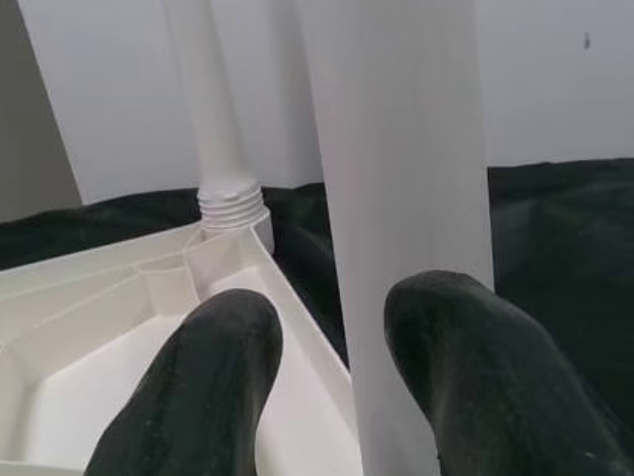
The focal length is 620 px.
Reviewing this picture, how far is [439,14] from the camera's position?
4.82 inches

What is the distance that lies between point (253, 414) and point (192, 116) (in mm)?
407

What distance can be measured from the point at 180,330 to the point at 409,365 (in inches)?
1.37

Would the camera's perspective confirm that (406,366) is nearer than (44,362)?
Yes

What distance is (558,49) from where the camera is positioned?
498mm

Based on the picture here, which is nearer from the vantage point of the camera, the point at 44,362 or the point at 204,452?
the point at 204,452

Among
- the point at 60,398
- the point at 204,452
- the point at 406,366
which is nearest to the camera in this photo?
the point at 204,452

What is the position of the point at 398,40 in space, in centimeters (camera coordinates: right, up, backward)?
(1.6, 3.9, -12.1)

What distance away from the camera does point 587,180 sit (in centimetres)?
52.3

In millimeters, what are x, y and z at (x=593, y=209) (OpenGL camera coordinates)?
(217, 22, -494)

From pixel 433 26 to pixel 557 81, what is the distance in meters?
0.428

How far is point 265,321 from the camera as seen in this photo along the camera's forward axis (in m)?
0.093

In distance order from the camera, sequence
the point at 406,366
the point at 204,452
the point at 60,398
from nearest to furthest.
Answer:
1. the point at 204,452
2. the point at 406,366
3. the point at 60,398

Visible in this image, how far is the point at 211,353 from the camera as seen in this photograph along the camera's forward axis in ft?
0.244

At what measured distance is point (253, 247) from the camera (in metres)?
0.432

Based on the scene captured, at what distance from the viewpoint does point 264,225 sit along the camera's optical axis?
0.471 m

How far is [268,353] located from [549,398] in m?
0.040

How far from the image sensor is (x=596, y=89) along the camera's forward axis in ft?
1.643

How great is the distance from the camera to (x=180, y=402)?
66mm

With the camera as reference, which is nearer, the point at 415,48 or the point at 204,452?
the point at 204,452

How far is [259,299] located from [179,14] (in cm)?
37.7

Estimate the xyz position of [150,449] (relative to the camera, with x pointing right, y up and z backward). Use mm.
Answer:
(-17, -21, -61)
